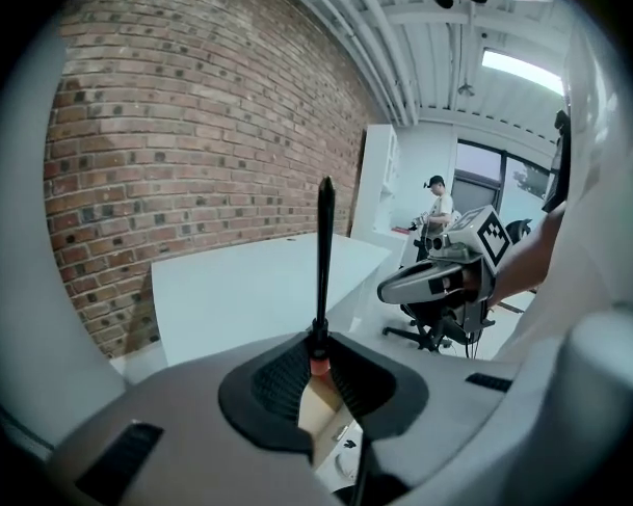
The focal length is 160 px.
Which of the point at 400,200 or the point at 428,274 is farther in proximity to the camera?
the point at 400,200

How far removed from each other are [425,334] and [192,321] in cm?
154.6

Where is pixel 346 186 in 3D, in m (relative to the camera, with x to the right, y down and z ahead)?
(0.317, -0.707, 1.576)

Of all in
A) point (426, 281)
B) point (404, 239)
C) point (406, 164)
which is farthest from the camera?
point (406, 164)

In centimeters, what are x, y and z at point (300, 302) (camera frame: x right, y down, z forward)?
(-4.3, 13.8, 42.0)

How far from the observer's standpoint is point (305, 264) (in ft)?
2.200

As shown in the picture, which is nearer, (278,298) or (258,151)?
(278,298)

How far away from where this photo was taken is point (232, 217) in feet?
2.367

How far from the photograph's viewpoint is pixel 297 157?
938mm

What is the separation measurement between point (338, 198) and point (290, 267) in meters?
1.109

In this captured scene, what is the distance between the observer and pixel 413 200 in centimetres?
250.2

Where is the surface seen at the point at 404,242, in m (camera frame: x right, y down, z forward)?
(0.976, -0.118, 1.597)

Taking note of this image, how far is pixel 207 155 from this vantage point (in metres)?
0.528

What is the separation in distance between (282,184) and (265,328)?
844 mm

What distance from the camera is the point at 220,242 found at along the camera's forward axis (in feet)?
2.325

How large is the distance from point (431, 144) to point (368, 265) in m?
3.017

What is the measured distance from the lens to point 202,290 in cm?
39.6

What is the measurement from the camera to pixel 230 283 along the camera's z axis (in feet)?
1.507

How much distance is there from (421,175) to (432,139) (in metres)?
0.726

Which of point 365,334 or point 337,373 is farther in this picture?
point 365,334

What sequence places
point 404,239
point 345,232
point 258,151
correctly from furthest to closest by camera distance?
1. point 345,232
2. point 404,239
3. point 258,151

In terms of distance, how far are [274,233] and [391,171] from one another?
1691 mm

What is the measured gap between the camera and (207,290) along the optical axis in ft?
1.312
